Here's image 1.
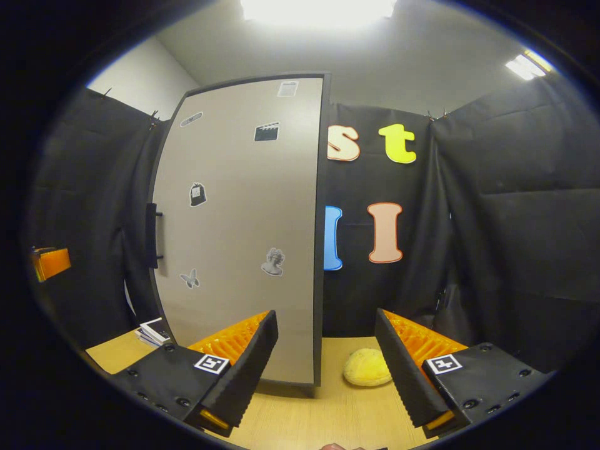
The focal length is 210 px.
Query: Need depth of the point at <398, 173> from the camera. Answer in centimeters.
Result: Somewhere near 85.7 cm.
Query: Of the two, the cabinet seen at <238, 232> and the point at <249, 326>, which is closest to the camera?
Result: The point at <249, 326>, I think.
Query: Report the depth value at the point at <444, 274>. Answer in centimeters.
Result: Depth: 63.1 cm.
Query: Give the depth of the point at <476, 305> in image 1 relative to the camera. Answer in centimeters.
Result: The depth is 40.0 cm.
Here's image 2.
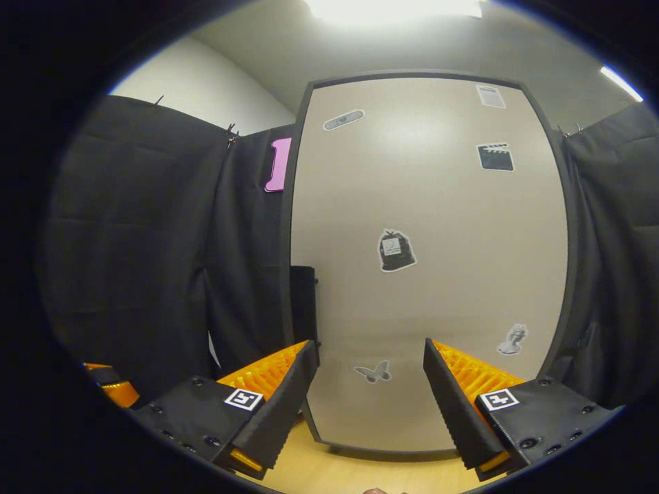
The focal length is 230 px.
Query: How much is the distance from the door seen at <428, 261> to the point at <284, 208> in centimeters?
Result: 19.6 cm
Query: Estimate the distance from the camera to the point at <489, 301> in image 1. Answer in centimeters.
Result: 35.1 cm, roughly.
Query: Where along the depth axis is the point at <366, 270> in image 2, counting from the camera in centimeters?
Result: 25.1 cm from the camera.
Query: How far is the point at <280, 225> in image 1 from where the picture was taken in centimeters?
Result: That's 32.8 cm.
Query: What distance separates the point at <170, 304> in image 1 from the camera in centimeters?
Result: Around 35.8 cm.
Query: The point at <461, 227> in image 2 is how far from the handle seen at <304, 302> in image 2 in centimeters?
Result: The distance is about 20.4 cm.
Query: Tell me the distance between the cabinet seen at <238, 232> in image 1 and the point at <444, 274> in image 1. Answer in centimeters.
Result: They're about 77.7 cm apart.
